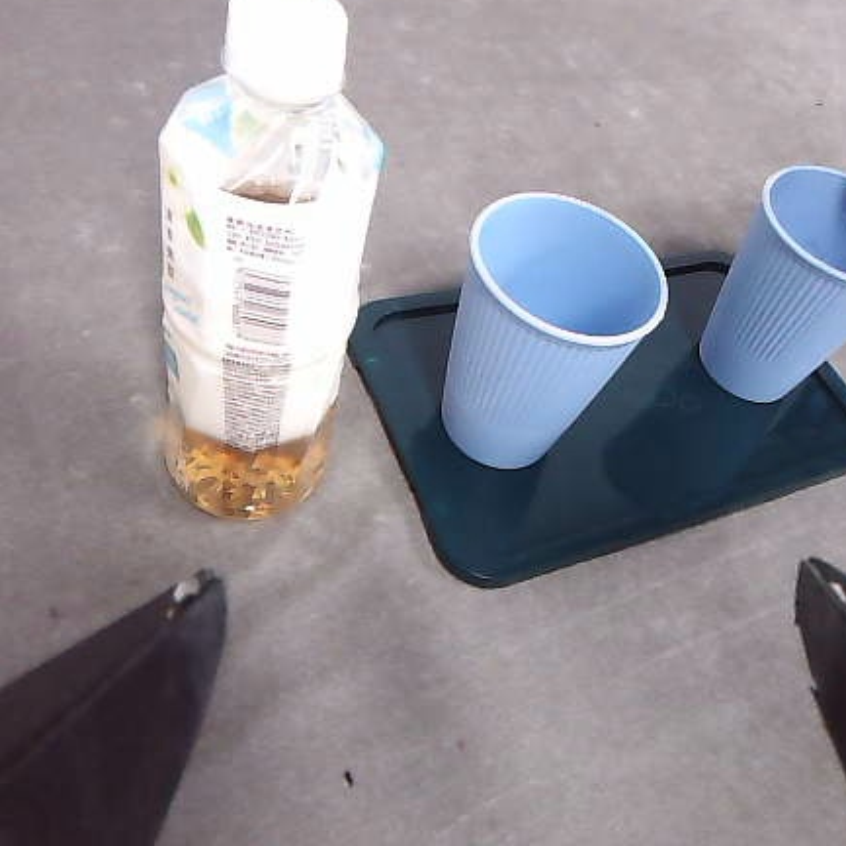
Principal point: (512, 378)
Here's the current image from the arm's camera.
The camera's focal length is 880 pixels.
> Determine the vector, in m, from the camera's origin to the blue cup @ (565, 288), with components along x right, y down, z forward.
[0.024, -0.041, 0.401]
